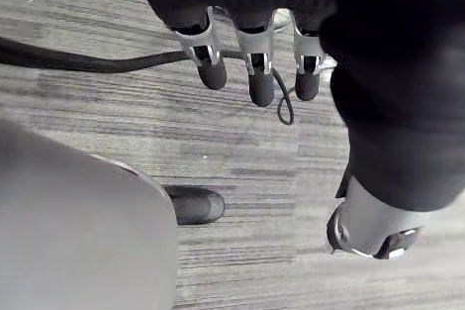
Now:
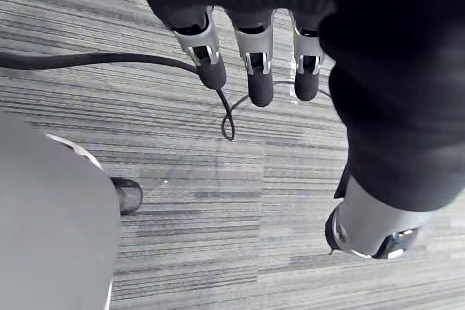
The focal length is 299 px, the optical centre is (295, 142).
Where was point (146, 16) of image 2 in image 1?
out of view
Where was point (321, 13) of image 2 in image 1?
on the gripper
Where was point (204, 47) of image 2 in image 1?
on the gripper
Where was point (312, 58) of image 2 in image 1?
on the gripper
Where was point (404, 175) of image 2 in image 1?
on the gripper
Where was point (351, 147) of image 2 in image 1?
on the gripper
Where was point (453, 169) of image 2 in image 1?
on the gripper
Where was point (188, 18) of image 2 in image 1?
on the gripper
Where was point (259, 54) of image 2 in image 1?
on the gripper
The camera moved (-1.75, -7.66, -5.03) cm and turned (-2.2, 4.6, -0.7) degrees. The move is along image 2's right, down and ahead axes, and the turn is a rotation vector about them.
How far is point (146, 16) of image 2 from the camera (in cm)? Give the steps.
In image 1: out of view, so can't triangulate
Depth by eye ≈ 58.7 cm
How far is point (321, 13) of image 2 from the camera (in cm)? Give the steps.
In image 1: it moves with the camera, so can't triangulate
Depth by eye ≈ 9.0 cm
